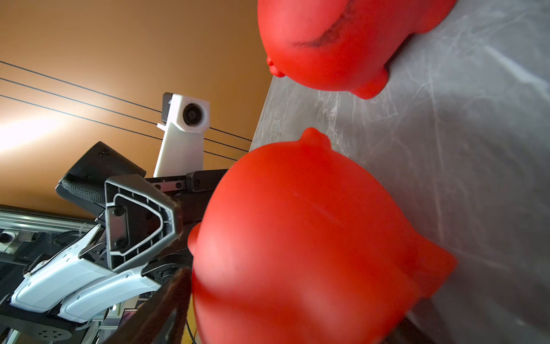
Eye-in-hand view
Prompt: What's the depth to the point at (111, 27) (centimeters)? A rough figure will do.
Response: approximately 43 cm

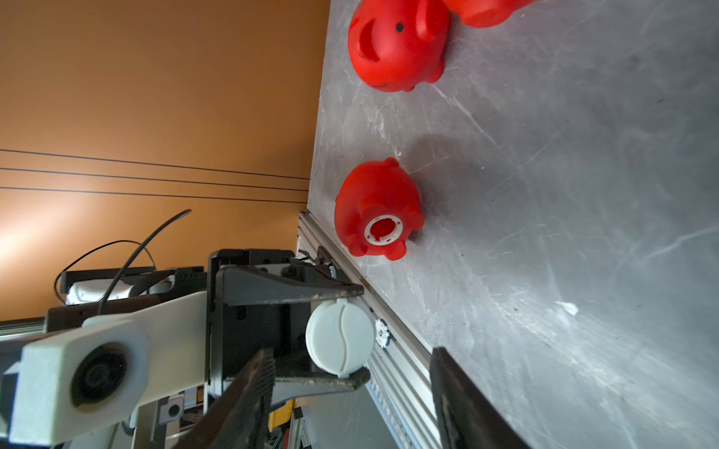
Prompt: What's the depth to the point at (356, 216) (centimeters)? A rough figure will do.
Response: approximately 28 cm

